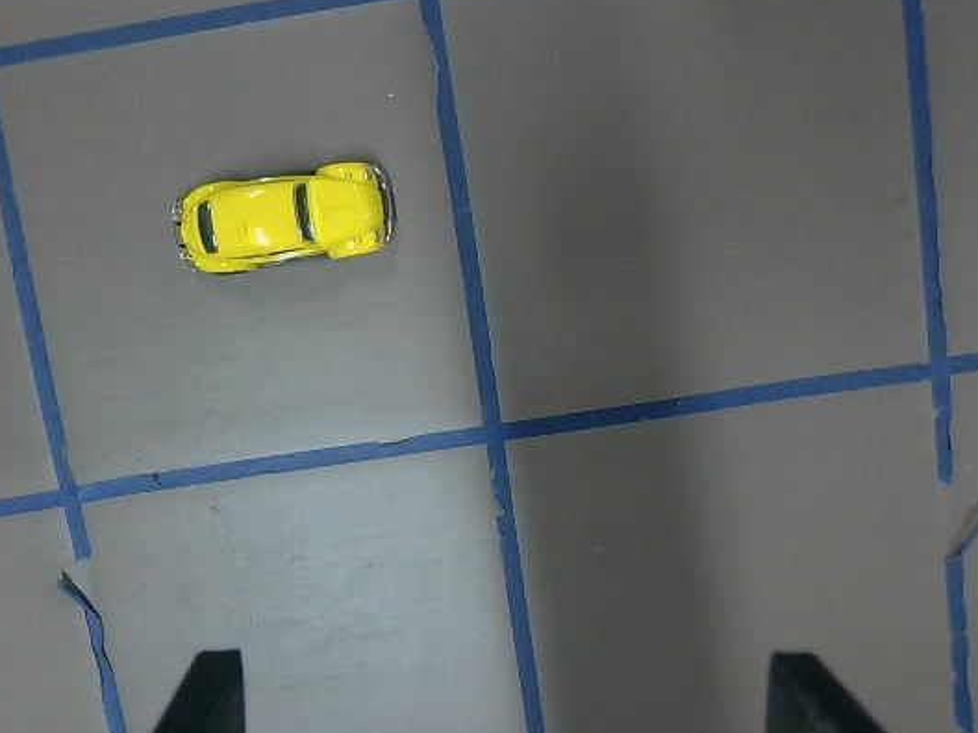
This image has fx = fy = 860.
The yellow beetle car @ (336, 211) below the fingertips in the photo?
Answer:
No.
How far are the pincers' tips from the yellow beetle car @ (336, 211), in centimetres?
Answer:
About 30.8 cm from the yellow beetle car @ (336, 211).
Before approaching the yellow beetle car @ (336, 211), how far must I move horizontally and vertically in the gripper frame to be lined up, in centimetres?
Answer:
To center the yellow beetle car @ (336, 211) on the tool axis, the gripper moves 6.1 cm to the left and 10.5 cm up.
